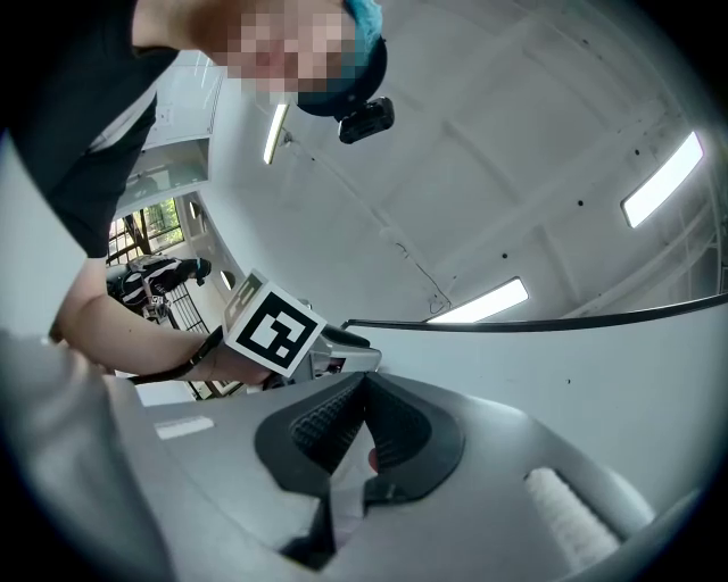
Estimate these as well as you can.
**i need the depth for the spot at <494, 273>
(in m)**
1.85 meters

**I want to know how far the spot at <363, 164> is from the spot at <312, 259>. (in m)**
1.95 meters

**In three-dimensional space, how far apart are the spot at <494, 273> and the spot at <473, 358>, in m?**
2.22 meters

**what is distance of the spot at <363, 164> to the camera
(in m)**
2.21 meters

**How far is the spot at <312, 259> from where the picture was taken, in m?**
3.28 meters

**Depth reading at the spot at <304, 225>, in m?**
3.29 meters

